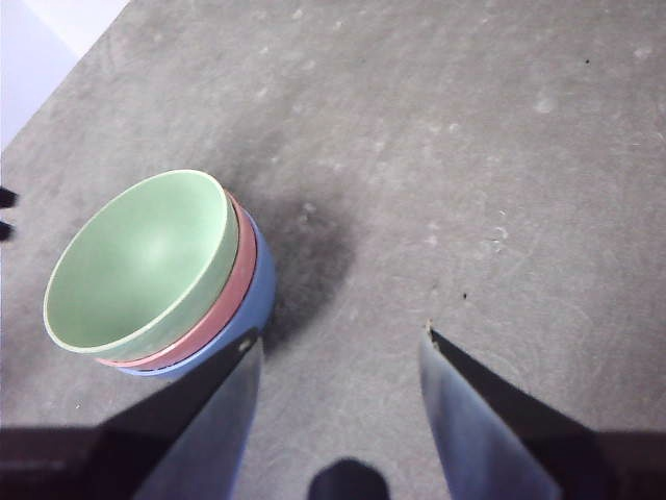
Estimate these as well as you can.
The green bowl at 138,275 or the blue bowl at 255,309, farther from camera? green bowl
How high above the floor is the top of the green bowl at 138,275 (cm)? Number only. 12.1
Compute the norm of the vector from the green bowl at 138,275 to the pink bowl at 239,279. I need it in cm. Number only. 12.9
